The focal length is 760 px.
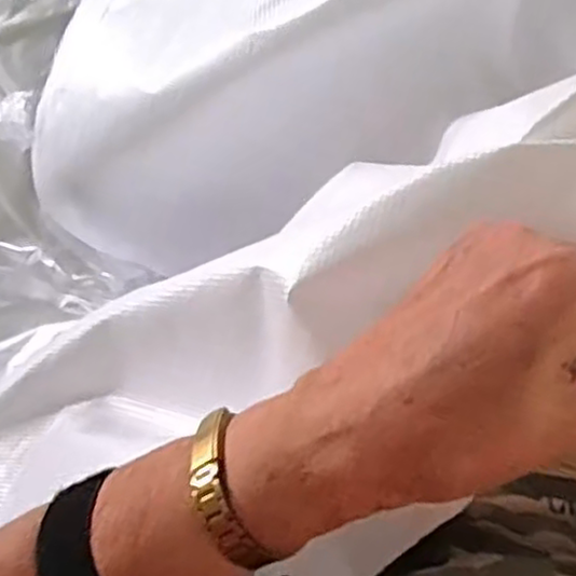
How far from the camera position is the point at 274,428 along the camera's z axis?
242mm

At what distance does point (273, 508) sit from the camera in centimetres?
23.9

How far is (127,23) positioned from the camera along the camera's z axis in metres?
0.594

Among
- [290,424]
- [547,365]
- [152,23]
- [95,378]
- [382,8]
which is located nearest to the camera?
[547,365]

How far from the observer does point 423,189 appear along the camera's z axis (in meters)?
0.287

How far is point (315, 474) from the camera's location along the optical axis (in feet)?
0.762

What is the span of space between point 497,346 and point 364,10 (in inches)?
9.84

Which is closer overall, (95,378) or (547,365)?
(547,365)

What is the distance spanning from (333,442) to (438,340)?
0.141 ft

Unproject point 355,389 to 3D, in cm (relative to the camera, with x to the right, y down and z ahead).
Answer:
(2.1, 3.0, 23.3)

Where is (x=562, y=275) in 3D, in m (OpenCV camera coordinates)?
(0.076, -0.003, 0.207)

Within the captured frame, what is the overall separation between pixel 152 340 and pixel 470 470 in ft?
0.723

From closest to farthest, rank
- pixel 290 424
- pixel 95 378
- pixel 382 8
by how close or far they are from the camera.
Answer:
pixel 290 424
pixel 382 8
pixel 95 378

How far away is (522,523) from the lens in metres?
0.399

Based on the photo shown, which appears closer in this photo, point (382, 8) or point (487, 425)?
point (487, 425)

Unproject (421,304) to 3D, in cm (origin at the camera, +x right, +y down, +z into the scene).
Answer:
(4.1, 0.5, 23.5)

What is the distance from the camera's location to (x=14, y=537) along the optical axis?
11.02 inches

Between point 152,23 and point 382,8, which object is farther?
point 152,23

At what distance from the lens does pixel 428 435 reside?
21.4 cm

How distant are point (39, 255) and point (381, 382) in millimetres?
896

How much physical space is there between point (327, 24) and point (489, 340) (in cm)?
26.0

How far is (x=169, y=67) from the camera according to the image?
20.55 inches

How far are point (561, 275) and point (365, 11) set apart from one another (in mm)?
243
